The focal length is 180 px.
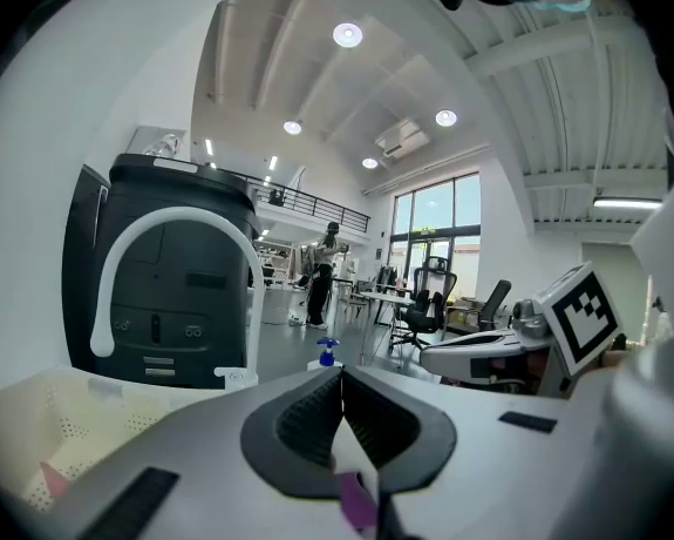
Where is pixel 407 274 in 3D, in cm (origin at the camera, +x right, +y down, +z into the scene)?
(229.7, 12.6, 555.8)

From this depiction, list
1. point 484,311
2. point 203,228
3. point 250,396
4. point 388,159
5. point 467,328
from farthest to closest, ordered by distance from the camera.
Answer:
point 388,159 → point 467,328 → point 484,311 → point 203,228 → point 250,396

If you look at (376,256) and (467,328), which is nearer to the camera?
(467,328)

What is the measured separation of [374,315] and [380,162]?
525.3 cm

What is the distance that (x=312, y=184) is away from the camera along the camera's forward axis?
18.602ft

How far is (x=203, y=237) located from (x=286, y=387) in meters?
0.55

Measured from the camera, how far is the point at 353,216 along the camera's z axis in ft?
21.74

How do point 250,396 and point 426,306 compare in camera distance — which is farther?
point 426,306

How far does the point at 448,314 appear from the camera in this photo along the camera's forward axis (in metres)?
1.69

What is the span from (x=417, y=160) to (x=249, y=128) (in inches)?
205.40

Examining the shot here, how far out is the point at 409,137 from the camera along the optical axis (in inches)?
170.03

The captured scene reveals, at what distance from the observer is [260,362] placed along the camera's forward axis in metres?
1.31

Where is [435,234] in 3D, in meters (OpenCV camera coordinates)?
(2.961, -1.098, 4.906)

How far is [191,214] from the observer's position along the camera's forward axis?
0.17m

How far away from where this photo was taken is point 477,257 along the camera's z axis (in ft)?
12.71

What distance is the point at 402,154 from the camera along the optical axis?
5105mm

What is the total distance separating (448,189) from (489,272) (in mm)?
2867

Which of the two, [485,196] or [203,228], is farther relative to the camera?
[485,196]

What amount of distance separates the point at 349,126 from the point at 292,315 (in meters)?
5.49

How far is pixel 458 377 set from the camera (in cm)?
13.0

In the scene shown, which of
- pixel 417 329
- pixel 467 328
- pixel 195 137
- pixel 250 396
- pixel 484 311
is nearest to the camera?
pixel 250 396

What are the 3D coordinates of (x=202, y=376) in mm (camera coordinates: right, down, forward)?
(-434, 337, 432)

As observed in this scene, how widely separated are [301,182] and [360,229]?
2813mm
